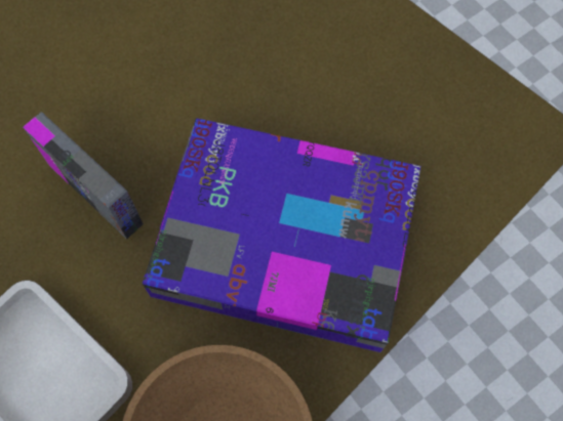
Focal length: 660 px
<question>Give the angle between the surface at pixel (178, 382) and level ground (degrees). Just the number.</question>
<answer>55</answer>
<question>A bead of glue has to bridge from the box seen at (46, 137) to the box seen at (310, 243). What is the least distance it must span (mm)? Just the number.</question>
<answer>15</answer>
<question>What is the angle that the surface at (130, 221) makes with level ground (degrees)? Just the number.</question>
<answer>90</answer>
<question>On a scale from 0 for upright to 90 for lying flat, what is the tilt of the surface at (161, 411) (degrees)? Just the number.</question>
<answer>39</answer>
